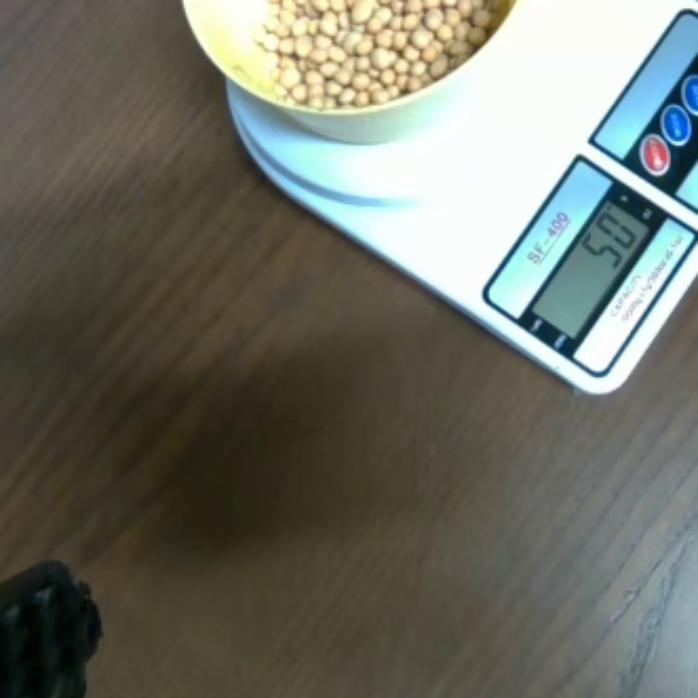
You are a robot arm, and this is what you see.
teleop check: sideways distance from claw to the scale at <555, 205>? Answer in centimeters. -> Right: 5.2 centimeters
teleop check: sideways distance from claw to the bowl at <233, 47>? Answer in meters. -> Left: 0.064 meters
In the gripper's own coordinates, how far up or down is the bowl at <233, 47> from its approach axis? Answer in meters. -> Up: 0.068 meters
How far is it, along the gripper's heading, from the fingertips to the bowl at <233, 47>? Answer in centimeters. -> Roughly 18.9 centimeters
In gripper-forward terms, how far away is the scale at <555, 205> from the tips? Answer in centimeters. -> Roughly 18.9 centimeters
